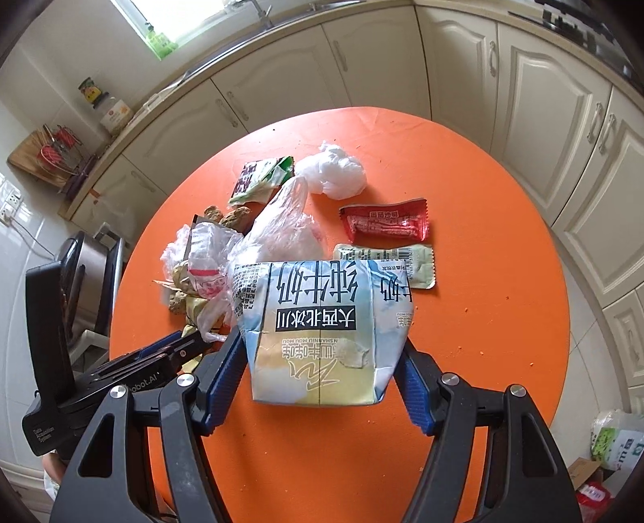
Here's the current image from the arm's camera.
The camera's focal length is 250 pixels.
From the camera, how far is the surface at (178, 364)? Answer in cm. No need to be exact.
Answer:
14 centimeters
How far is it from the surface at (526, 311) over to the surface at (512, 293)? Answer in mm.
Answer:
18 millimeters
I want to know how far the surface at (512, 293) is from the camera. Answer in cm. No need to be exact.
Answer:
14 centimeters
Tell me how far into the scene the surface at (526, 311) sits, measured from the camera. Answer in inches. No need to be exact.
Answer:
5 inches
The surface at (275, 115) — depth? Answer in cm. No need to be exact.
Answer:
80 centimeters
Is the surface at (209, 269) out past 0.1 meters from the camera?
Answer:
yes
